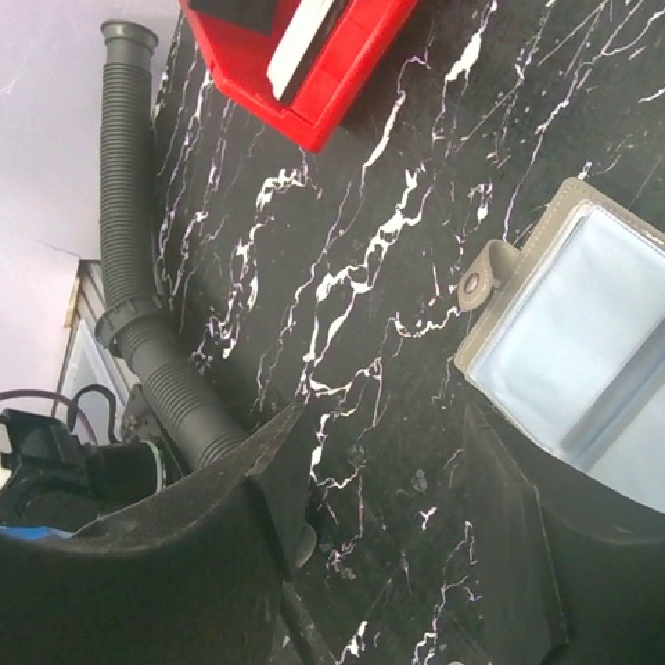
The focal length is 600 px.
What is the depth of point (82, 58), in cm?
60.2
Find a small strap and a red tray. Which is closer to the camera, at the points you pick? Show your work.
Small strap: pixel (135, 308), depth ≈ 51.5 cm
Red tray: pixel (236, 49), depth ≈ 36.7 cm
Comparison: 36.7 < 51.5
Closer: red tray
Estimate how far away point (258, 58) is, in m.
0.371
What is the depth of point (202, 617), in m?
0.067
